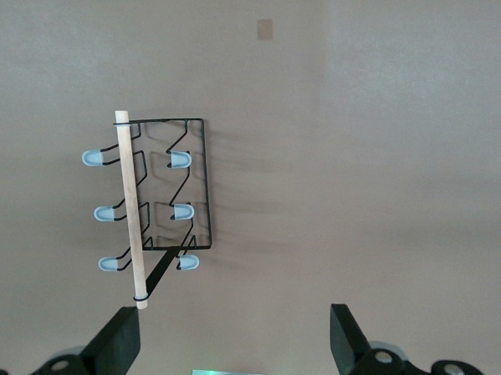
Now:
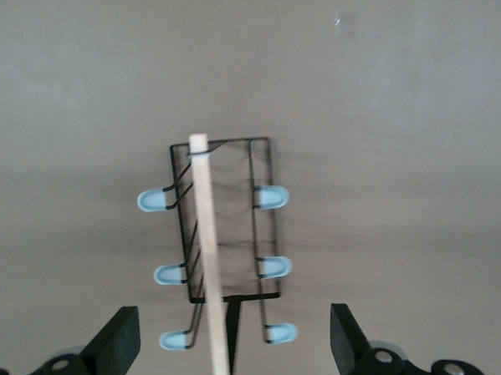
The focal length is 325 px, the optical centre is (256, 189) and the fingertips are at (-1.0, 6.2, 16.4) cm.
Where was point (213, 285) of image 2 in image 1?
[131, 220]
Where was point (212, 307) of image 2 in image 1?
[132, 236]
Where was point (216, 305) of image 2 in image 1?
[134, 234]
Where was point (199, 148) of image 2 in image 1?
[121, 120]
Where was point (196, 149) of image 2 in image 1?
[119, 120]
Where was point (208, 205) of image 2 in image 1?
[128, 162]
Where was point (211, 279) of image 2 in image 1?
[130, 215]
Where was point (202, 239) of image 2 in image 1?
[125, 185]
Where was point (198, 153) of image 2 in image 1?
[120, 123]
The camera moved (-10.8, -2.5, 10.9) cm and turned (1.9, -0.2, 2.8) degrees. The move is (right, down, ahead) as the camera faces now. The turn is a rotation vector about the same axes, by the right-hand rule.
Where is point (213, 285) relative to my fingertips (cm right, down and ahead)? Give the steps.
Same point in image 1: (131, 220)
Lens distortion: small
Corrected for the turn = (131, 220) rotated by (-1.9, 0.2, -2.8) degrees = (134, 237)
Shift in x = 134 - 213 = -79 px
Pixels from centre = 134 - 256 = -122 px
Depth = (focal length * move right - pixels from centre * move ahead) / shift = (325 * (-10.8) - (-122) * 10.9) / (-79) = (-3510 - (-1329.8)) / (-79) = -2180.2 / (-79) = 27.6 cm
Right of the camera = (x - centre x) * depth / focal length = (213 - 256) * 27.6 / 325 = -3.7 cm
Down from the camera = (y - centre y) * depth / focal length = (285 - 189) * 27.6 / 325 = 8.2 cm
Offset = (right, down, depth) - fingertips = (-3.7, 8.2, 27.6) - (-1.0, 6.2, 16.4) = (-2.7, 2.0, 11.2) cm
Between the fingers? no
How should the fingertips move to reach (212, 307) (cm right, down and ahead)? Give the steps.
Same point in image 1: (132, 236)
Lens distortion: small
Corrected for the turn = (132, 236) rotated by (-1.9, 0.2, -2.8) degrees = (135, 253)
Shift in x = 135 - 212 = -77 px
Pixels from centre = 135 - 256 = -121 px
Depth = (focal length * move right - pixels from centre * move ahead) / shift = (325 * (-10.8) - (-121) * 10.9) / (-77) = (-3510 - (-1318.9)) / (-77) = -2191.1 / (-77) = 28.5 cm
Right of the camera = (x - centre x) * depth / focal length = (212 - 256) * 28.5 / 325 = -3.9 cm
Down from the camera = (y - centre y) * depth / focal length = (307 - 189) * 28.5 / 325 = 10.3 cm
Offset = (right, down, depth) - fingertips = (-3.9, 10.3, 28.5) - (-1.0, 6.2, 16.4) = (-2.9, 4.1, 12.1) cm
Between the fingers? no
